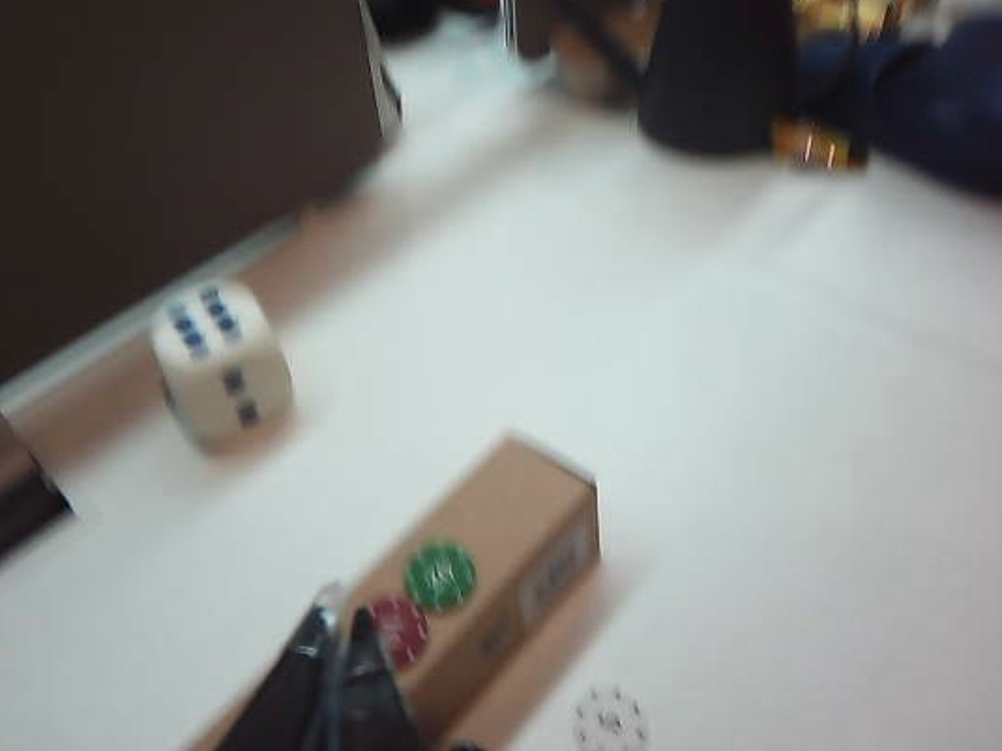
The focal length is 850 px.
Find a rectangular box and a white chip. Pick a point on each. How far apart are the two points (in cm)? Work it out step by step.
Rectangular box: pixel (521, 512), depth ≈ 47.7 cm
White chip: pixel (609, 718), depth ≈ 45.4 cm
Difference across the image ≈ 11.2 cm
Depth difference = 47.7 − 45.4 = 2.3 cm
Straight-line distance = √(difference across the image² + depth difference²) = √(11.2² + 2.3²) = 11.4 cm
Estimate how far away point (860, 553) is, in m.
0.504
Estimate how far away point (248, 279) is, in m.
0.779
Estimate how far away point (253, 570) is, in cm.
55.3
